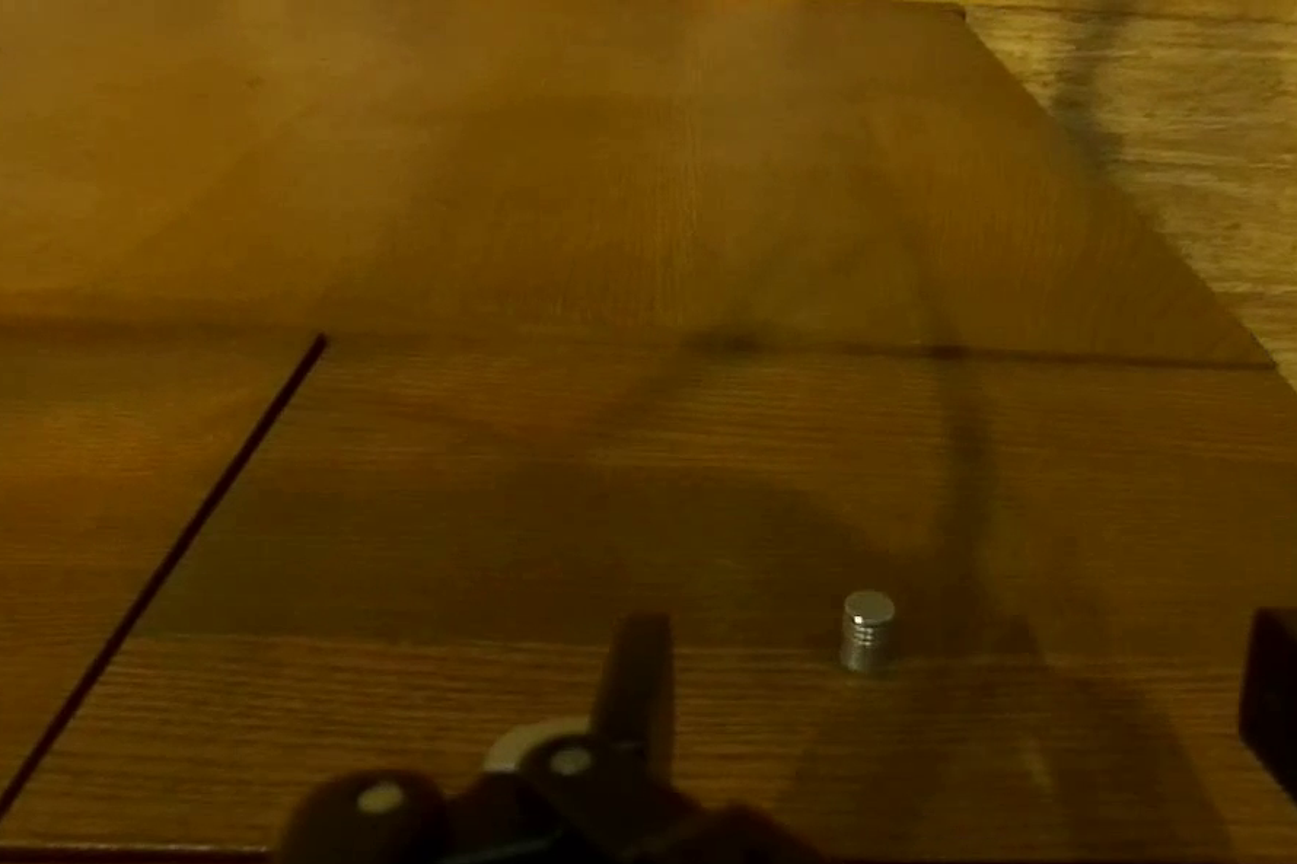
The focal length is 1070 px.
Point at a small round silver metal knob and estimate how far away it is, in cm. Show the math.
Location: (867, 635)
Edges: (865, 670), (871, 590)
Size in pixels = √((871 - 865)² + (670 - 590)²) = 80 px
Actual size ≈ 1.9 cm
Depth = focal length · actual size / size in pixels = 1070 · 1.9 / 80 = 25.4 cm
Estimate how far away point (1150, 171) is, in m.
1.158
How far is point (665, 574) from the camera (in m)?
0.283
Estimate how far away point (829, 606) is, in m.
0.276
